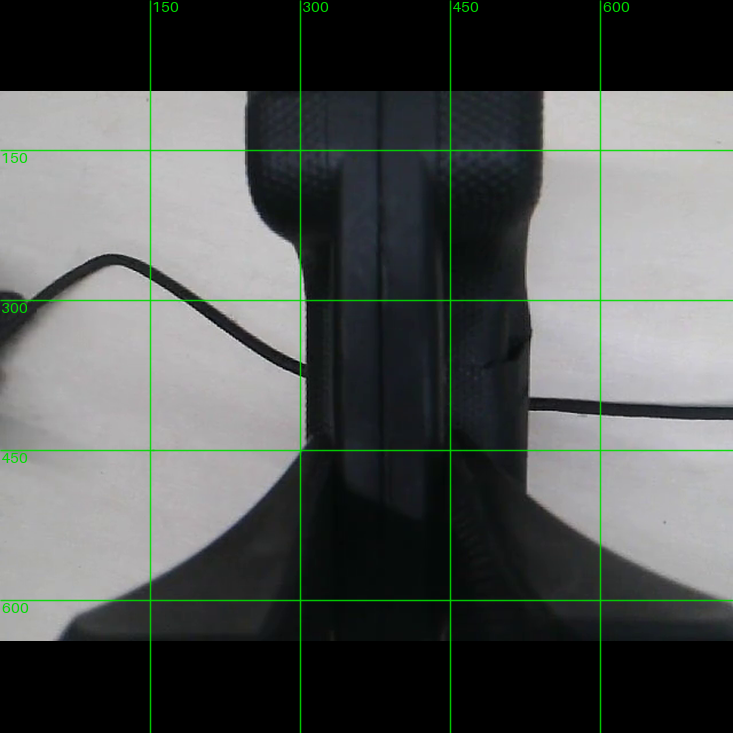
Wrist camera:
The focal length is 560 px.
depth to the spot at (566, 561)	7 cm
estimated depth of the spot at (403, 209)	10 cm
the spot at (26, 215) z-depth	37 cm
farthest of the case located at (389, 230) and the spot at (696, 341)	the spot at (696, 341)
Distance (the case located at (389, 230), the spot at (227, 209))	26 cm
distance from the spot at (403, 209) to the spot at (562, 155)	24 cm
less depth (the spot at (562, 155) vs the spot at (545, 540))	the spot at (545, 540)
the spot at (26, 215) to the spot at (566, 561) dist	40 cm
